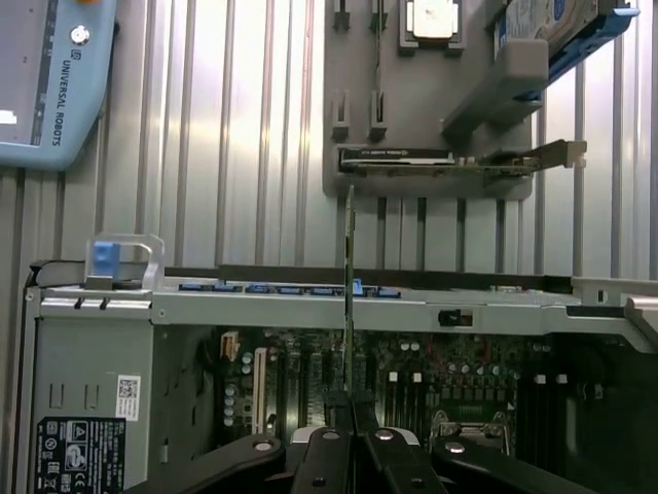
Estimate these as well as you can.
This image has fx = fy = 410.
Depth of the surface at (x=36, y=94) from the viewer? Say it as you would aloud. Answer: thirty-seven centimetres
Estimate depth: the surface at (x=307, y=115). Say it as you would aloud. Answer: forty centimetres
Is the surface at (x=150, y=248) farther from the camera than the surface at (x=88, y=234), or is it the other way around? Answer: the surface at (x=88, y=234)
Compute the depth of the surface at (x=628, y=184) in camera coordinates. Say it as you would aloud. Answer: forty-one centimetres
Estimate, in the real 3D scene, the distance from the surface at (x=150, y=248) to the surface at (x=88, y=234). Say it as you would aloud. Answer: eighteen centimetres
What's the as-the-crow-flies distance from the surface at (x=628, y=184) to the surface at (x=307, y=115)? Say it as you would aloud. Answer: thirty-three centimetres
